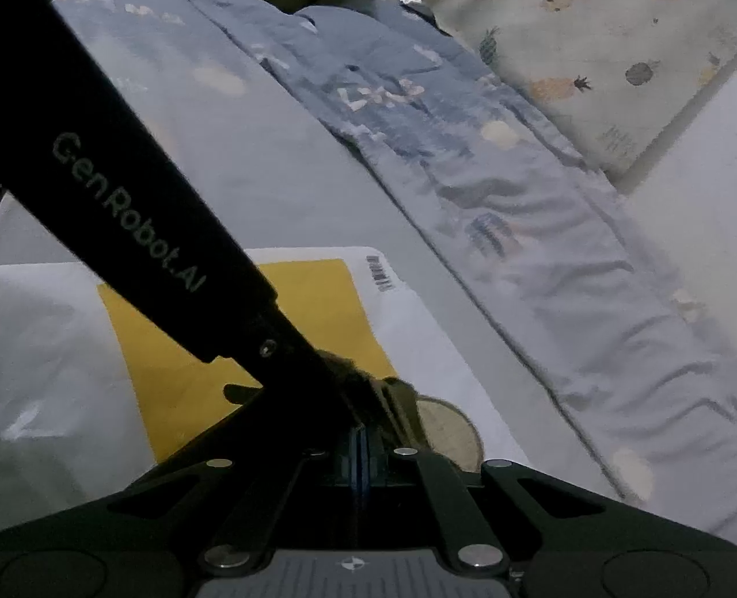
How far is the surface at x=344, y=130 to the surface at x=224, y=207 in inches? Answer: Approx. 14.0 inches.
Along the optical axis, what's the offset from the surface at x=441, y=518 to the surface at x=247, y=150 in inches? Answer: Approx. 13.8 inches.
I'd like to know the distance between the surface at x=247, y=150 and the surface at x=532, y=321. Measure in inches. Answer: Approx. 18.2 inches.
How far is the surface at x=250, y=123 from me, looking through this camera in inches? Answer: Approx. 18.1 inches.
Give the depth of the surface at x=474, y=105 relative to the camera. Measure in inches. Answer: Approx. 33.4 inches.
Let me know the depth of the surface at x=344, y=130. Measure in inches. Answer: Approx. 24.3 inches.
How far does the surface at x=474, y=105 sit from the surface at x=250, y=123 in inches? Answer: Approx. 22.6 inches.
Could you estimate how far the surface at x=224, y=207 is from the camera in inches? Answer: Approx. 12.7 inches.
